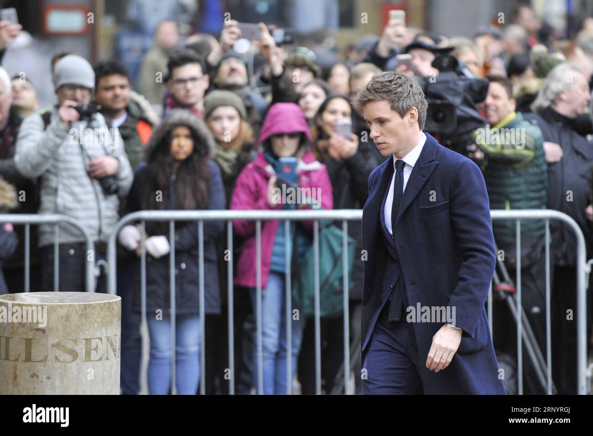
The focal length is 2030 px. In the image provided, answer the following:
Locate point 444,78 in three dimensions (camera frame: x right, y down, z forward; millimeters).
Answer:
(938, -885, 12906)

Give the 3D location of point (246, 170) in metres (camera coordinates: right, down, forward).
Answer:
(-0.33, -0.31, 13.23)

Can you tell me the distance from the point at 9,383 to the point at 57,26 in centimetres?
1861

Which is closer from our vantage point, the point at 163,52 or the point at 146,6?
the point at 163,52

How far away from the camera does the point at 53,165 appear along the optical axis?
13.2 meters

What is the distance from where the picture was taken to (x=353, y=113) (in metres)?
14.1

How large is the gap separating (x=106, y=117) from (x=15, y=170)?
3.78 ft

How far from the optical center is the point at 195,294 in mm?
12594

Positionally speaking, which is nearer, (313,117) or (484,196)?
(484,196)

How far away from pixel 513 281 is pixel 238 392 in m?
1.90

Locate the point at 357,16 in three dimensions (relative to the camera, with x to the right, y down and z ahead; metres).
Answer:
(0.89, -2.93, 29.52)

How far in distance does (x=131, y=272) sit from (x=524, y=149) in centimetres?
268

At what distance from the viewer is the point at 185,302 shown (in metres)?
12.5

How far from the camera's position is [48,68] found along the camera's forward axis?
23.4 meters

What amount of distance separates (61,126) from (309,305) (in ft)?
6.37

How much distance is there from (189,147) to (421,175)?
482cm

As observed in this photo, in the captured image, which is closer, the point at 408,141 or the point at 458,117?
the point at 408,141

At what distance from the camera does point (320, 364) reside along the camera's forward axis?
13.0 m

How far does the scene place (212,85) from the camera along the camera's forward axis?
15445 mm

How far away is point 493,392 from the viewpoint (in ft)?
27.8

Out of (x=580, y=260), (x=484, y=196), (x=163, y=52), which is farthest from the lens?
(x=163, y=52)

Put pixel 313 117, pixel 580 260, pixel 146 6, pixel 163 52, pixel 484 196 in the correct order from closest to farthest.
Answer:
pixel 484 196, pixel 580 260, pixel 313 117, pixel 163 52, pixel 146 6

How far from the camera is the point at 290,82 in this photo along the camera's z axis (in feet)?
48.6
